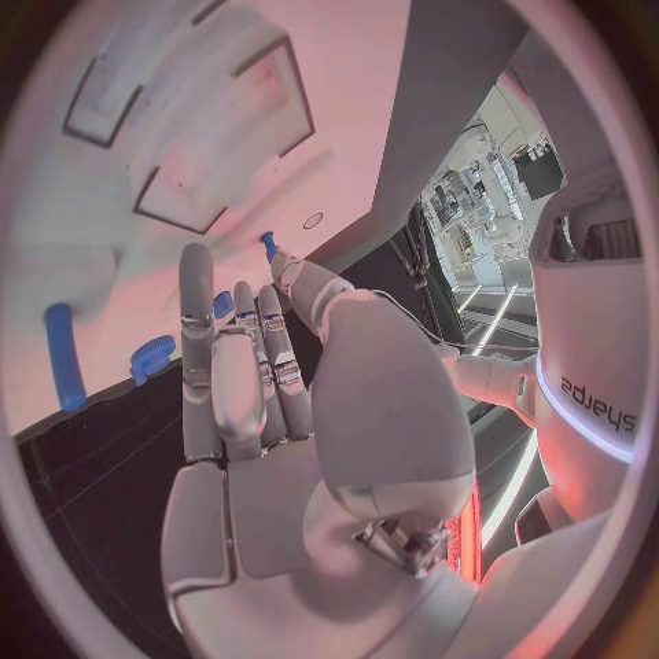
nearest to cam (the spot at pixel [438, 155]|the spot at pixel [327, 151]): The spot at pixel [327, 151].
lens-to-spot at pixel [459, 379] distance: 392 mm.
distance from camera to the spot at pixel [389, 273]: 705 mm.
